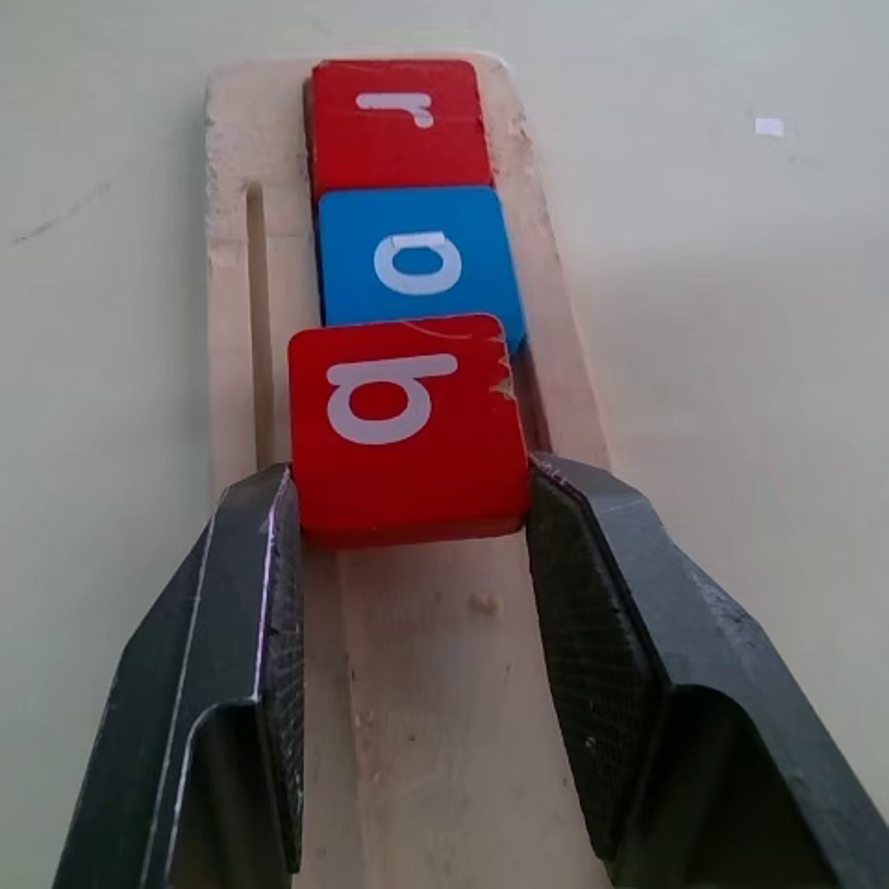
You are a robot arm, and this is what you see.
Input: Which direction in the image, down or up, should the wooden tray at [439, 786] be moved toward the block at [406, 439]?
a) down b) up
Output: b
Input: Considering the gripper fingers open to 5 cm, is the block at [406, 439] narrow enough to fit between them?
a) No b) Yes
Output: b
